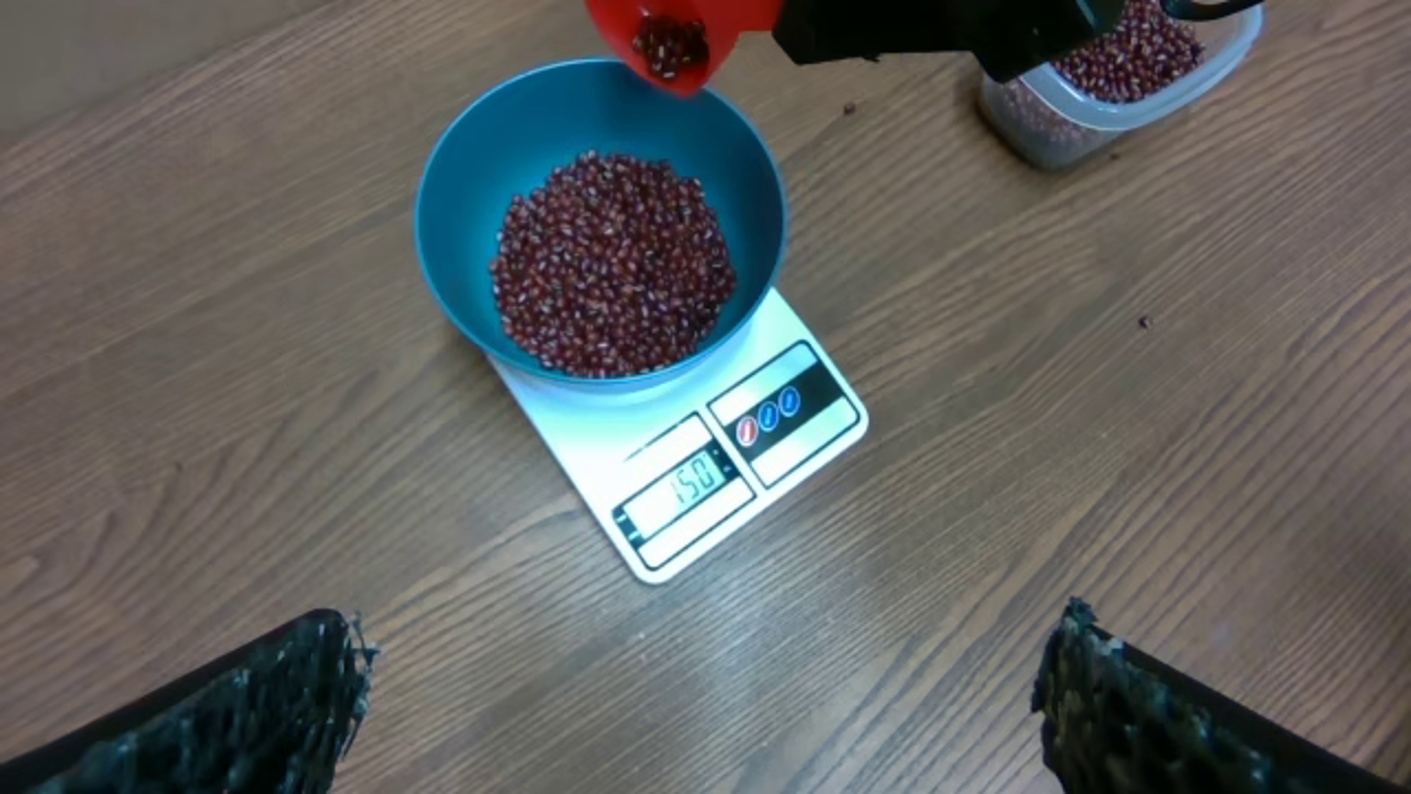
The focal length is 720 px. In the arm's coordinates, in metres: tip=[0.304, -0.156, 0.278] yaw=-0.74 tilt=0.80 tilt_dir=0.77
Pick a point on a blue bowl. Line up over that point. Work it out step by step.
Blue bowl: pixel (459, 179)
Spot straight below the gripper: (666, 653)
Error right in the picture ≈ -0.107 m
Error up in the picture ≈ 0.214 m
Picture right, in the arm's axes = (cos(yaw), sin(yaw)) = (cos(-0.74), sin(-0.74)) = (0.738, -0.674)
Picture up, in the arm's axes = (-sin(yaw), cos(yaw)) = (0.674, 0.738)
Move = error right * picture right + error up * picture up = -0.107 * (0.738, -0.674) + 0.214 * (0.674, 0.738) = (0.065, 0.230) m
Goal = tip + move = (0.304, -0.156) + (0.065, 0.230) = (0.369, 0.074) m
Distance to move = sqrt(0.065^2 + 0.230^2) = 0.239 m
Lined up before moving (within 0.02 m)? 0.239 >= 0.02, so no
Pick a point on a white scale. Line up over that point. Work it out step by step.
White scale: pixel (739, 451)
Spot straight below the gripper: (666, 653)
Error right in the picture ≈ 0.036 m
Error up in the picture ≈ 0.102 m
Picture right, in the arm's axes = (cos(yaw), sin(yaw)) = (cos(-0.74), sin(-0.74)) = (0.738, -0.674)
Picture up, in the arm's axes = (-sin(yaw), cos(yaw)) = (0.674, 0.738)
Move = error right * picture right + error up * picture up = 0.036 * (0.738, -0.674) + 0.102 * (0.674, 0.738) = (0.095, 0.051) m
Goal = tip + move = (0.304, -0.156) + (0.095, 0.051) = (0.399, -0.105) m
Distance to move = sqrt(0.095^2 + 0.051^2) = 0.108 m
Lined up before moving (within 0.02 m)? 0.108 >= 0.02, so no
